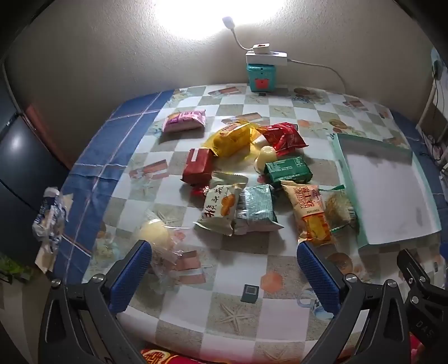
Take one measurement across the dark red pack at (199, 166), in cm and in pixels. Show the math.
Actual span ≈ 7.0 cm
Opposite edges: (193, 186), (205, 148)
Apparent span = √((205 − 193)² + (186 − 148)²) = 40 px
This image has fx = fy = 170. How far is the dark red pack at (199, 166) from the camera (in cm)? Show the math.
Distance = focal length × actual span ÷ apparent span = 170 × 7.0 ÷ 40 = 29.8 cm
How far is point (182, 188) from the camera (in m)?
0.293
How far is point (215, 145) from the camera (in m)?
0.300
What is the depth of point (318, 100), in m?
0.396
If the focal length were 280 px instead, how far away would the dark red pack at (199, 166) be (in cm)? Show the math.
Distance = focal length × actual span ÷ apparent span = 280 × 7.0 ÷ 40 = 49.0 cm
